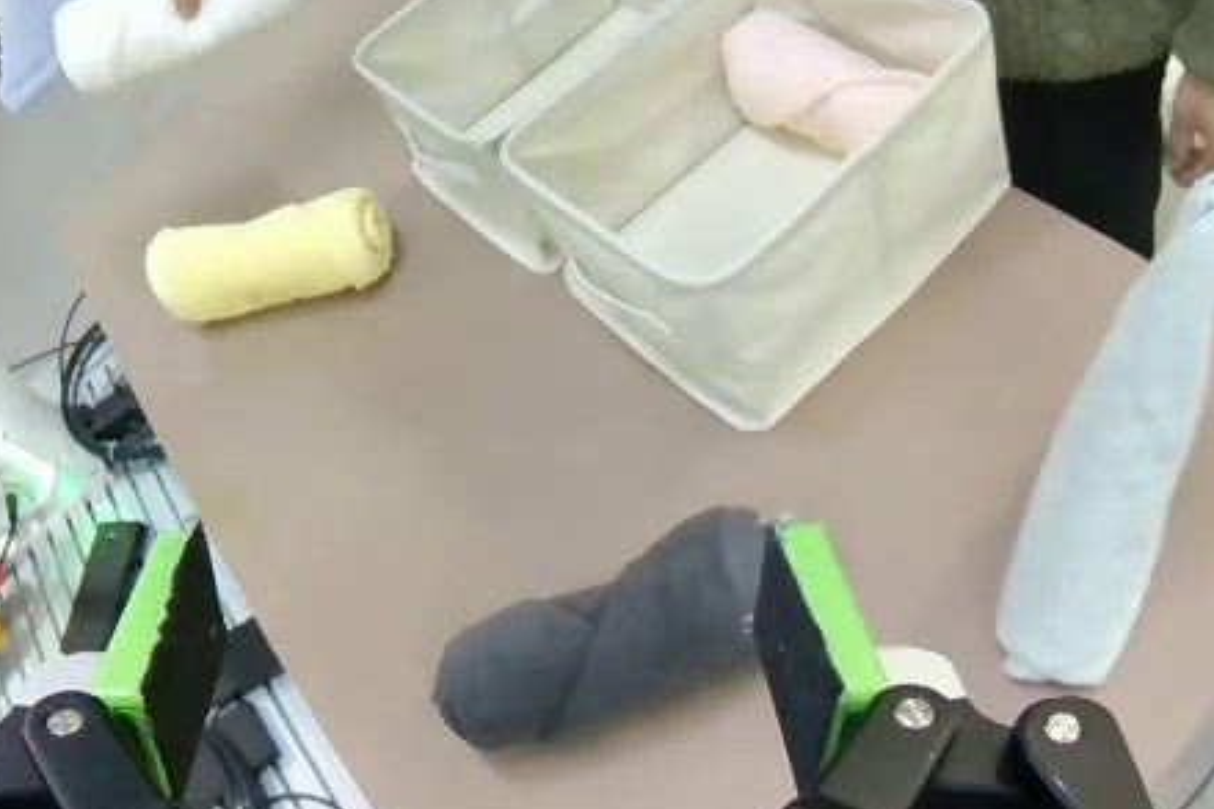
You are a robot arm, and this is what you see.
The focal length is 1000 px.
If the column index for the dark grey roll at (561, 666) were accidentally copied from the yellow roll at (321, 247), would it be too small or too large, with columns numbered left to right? too small
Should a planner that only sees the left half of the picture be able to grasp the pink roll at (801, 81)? no
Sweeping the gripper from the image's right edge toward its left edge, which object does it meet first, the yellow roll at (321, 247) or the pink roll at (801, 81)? the pink roll
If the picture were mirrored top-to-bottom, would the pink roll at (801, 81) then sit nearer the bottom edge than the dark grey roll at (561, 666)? yes
